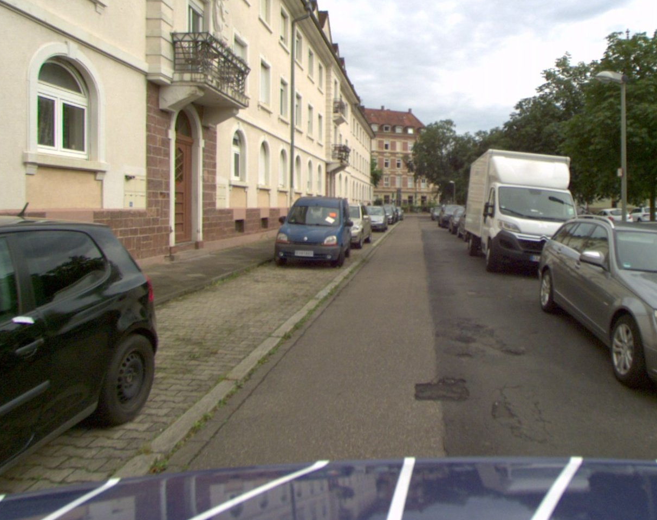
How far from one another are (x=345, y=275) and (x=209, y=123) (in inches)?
217

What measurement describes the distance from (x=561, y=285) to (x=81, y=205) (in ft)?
26.3

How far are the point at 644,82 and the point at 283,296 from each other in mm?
13030

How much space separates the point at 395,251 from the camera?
17.4 meters

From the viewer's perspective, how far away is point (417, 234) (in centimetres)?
2615

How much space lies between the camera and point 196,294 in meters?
9.17

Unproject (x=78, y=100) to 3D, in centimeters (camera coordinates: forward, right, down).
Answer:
(920, -423, -280)

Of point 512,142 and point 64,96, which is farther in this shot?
point 512,142

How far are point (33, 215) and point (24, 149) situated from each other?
996mm

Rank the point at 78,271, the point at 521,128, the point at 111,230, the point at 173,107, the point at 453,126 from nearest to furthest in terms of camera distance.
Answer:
the point at 78,271, the point at 111,230, the point at 173,107, the point at 521,128, the point at 453,126

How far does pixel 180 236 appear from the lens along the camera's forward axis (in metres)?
13.1

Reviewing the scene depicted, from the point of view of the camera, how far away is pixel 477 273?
11494 millimetres

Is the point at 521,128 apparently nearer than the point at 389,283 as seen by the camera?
No

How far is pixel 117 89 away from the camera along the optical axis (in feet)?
32.5

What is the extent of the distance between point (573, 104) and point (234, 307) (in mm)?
20501

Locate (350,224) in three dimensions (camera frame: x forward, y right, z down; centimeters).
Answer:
(1479, 75, -108)

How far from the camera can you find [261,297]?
943 centimetres

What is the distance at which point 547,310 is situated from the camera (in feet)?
21.9

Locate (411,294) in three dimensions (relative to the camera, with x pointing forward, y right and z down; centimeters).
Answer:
(916, 160, 64)

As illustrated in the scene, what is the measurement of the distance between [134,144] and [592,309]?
9.13m

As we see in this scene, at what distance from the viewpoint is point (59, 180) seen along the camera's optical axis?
8745 millimetres

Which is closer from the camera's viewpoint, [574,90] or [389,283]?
[389,283]

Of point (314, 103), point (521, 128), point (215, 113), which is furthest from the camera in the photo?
point (314, 103)
